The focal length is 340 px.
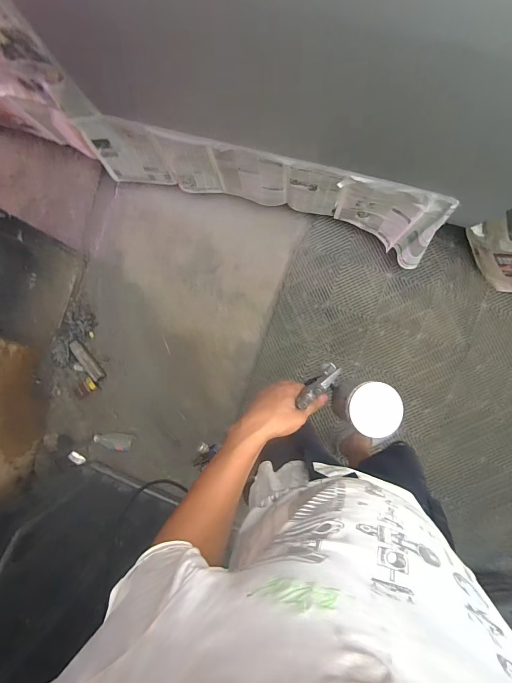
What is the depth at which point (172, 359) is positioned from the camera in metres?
1.510

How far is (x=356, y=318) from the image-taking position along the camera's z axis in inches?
56.63

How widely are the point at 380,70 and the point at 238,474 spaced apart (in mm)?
1140

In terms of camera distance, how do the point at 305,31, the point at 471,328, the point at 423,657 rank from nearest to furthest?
the point at 423,657
the point at 305,31
the point at 471,328

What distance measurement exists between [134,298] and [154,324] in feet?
0.482

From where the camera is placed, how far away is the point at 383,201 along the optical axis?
44.22 inches

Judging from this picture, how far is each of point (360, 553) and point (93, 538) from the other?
1.024m

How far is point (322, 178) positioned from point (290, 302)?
0.513 metres

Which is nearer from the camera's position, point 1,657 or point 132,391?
point 1,657

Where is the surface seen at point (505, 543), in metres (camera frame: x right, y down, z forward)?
(0.979, 0.790, 1.335)

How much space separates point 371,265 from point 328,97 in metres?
0.640

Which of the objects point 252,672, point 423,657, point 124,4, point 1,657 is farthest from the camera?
point 124,4

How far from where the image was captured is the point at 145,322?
1.522 meters

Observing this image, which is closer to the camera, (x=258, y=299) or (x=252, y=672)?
(x=252, y=672)

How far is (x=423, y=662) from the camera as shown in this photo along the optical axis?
21.9cm

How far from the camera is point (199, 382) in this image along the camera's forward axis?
59.06 inches

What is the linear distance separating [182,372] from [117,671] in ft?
4.302

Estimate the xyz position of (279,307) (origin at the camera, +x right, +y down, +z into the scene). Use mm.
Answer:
(99, -147, 1464)

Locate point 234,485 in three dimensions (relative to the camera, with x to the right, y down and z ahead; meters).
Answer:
(-0.028, 0.191, 0.452)

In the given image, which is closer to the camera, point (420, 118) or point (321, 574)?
point (321, 574)

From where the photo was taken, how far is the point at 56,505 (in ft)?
3.770

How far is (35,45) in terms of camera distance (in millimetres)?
809

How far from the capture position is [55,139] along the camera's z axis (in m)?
1.292
